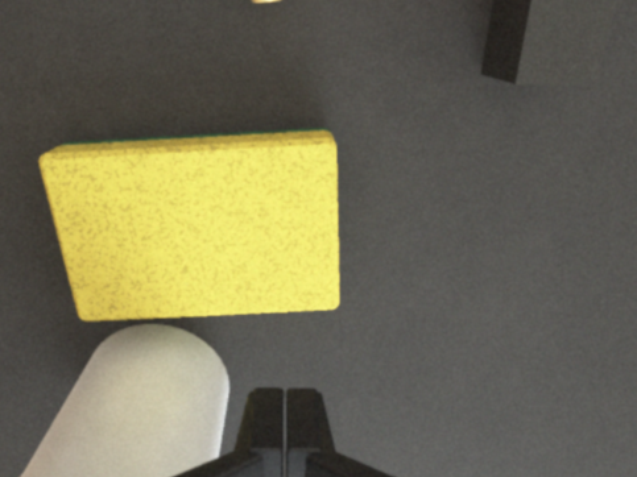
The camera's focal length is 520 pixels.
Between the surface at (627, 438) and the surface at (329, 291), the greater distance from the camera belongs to the surface at (627, 438).
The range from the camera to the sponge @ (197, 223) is 21cm.
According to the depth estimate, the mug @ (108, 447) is 18cm from the camera.
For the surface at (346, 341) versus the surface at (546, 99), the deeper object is the surface at (346, 341).
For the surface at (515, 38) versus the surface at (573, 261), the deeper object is the surface at (573, 261).
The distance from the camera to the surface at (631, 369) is 28cm.
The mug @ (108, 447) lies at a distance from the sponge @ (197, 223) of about 9cm.
